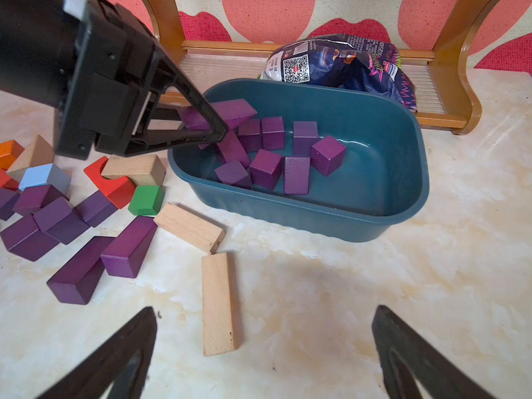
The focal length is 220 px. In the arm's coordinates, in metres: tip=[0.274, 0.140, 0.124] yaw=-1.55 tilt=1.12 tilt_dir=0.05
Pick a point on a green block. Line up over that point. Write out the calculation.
Green block: pixel (146, 201)
Going straight down, the gripper lands at: (270, 347)
Gap right in the image ≈ -0.139 m
Gap up in the image ≈ 0.129 m
Image right, in the arm's axes = (cos(yaw), sin(yaw)) = (cos(-1.55), sin(-1.55)) = (0.021, -1.000)
Image up, in the arm's axes = (-sin(yaw), cos(yaw)) = (1.000, 0.021)
Move = gap right · image right + gap up · image up = -0.139 · (0.021, -1.000) + 0.129 · (1.000, 0.021) = (0.126, 0.142) m
Goal = tip + move = (0.274, 0.140) + (0.126, 0.142) = (0.400, 0.282) m
Distance to move = √(0.126² + 0.142²) = 0.190 m
Lined up to begin with (within 0.02 m)? 0.190 ≥ 0.02, so no
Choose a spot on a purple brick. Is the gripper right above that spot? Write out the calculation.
Purple brick: pixel (73, 283)
Going straight down, the gripper lands at: (270, 347)
Gap right in the image ≈ -0.174 m
Gap up in the image ≈ 0.042 m
Image right, in the arm's axes = (cos(yaw), sin(yaw)) = (cos(-1.55), sin(-1.55)) = (0.021, -1.000)
Image up, in the arm's axes = (-sin(yaw), cos(yaw)) = (1.000, 0.021)
Move = gap right · image right + gap up · image up = -0.174 · (0.021, -1.000) + 0.042 · (1.000, 0.021) = (0.038, 0.175) m
Goal = tip + move = (0.274, 0.140) + (0.038, 0.175) = (0.312, 0.315) m
Distance to move = √(0.038² + 0.175²) = 0.179 m
Lined up (within 0.02 m)? 0.179 ≥ 0.02, so no
